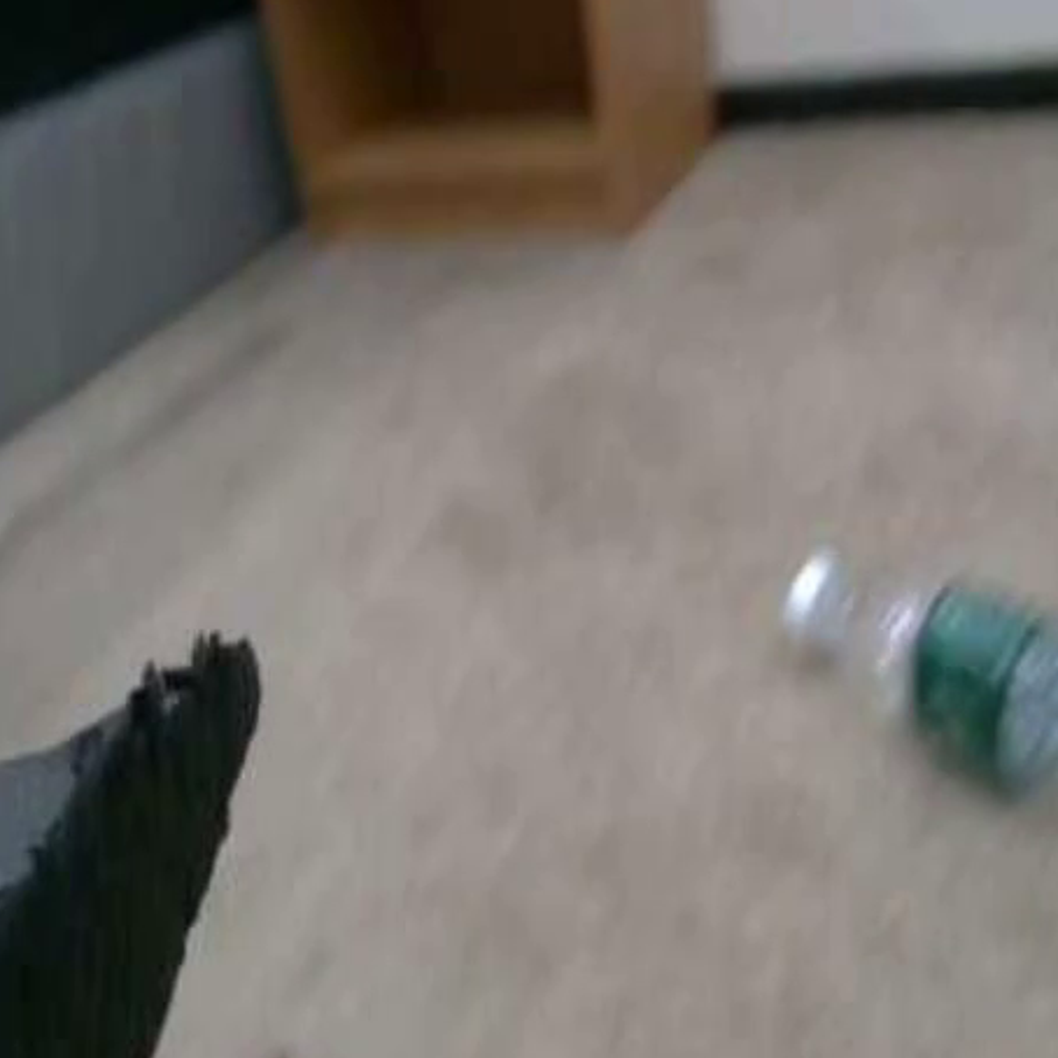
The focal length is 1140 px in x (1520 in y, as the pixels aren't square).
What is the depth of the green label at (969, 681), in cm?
51.6
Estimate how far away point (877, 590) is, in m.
0.662
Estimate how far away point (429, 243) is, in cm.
127.0
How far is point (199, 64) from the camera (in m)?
1.237
